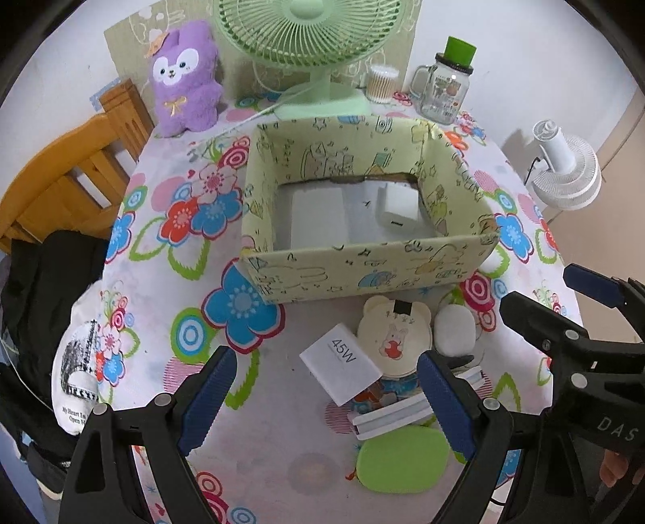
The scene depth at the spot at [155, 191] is 0.288 meters.
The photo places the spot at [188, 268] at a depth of 0.245 meters.
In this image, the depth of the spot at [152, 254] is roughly 0.250 meters.
